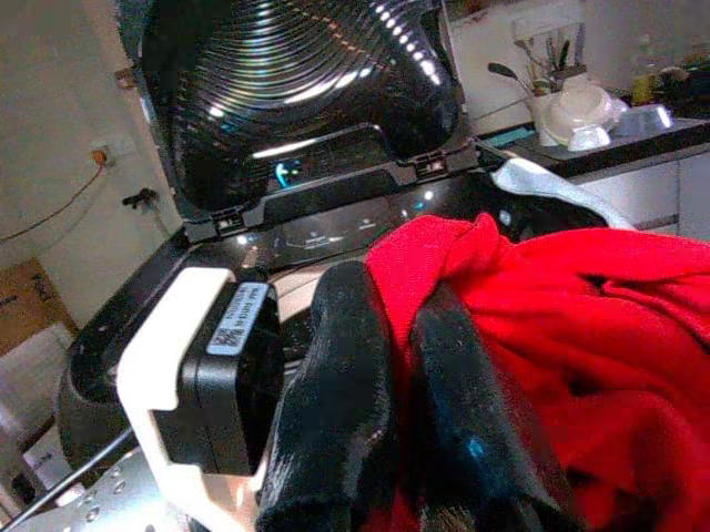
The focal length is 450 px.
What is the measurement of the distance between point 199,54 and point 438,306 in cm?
67.3

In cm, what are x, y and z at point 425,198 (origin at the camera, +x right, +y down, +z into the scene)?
(11.0, -9.3, 68.7)

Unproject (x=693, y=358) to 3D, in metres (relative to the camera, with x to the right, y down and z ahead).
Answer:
(0.070, 0.020, 0.091)

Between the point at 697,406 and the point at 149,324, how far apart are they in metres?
0.123

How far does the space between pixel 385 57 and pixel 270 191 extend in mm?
267

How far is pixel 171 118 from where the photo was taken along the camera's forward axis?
2.173ft

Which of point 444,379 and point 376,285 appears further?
point 376,285

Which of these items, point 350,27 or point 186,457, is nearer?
point 186,457

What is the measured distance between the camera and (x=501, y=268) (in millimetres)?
103

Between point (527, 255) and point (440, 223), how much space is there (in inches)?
1.12

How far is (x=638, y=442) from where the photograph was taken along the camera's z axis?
84 millimetres

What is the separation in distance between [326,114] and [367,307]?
0.622 m

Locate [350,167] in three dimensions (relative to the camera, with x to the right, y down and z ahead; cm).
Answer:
(-0.6, -14.1, 69.2)

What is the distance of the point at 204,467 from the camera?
108mm

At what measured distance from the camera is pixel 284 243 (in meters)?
0.756

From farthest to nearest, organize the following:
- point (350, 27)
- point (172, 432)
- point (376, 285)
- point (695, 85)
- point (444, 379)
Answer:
point (695, 85), point (350, 27), point (172, 432), point (376, 285), point (444, 379)

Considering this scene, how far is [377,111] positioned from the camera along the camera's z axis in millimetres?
648

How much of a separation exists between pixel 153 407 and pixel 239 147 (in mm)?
625

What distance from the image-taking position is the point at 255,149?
2.229 feet

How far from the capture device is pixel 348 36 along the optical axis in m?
0.613

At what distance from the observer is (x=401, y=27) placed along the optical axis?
601 mm

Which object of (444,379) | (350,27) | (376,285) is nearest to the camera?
(444,379)
